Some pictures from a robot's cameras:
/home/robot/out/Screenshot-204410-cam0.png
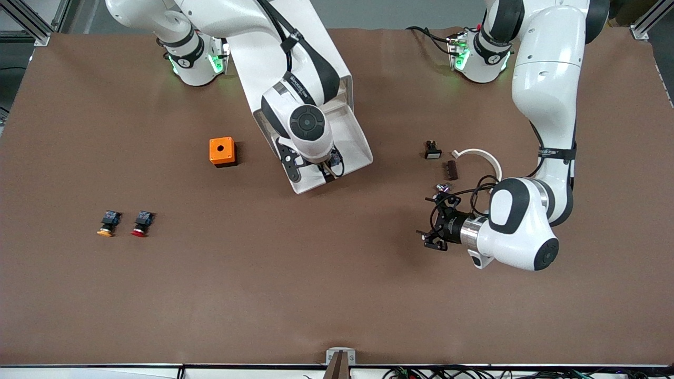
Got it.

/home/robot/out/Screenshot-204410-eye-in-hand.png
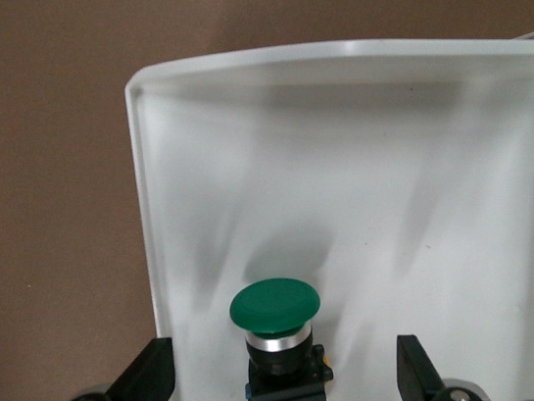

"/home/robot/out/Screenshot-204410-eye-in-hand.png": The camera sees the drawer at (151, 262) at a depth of 6.3 inches.
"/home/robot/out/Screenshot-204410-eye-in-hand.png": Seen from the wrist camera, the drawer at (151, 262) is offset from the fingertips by 2.2 inches to the left.
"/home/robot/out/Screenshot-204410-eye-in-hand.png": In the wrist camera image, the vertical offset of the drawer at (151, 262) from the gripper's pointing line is 1.4 inches up.
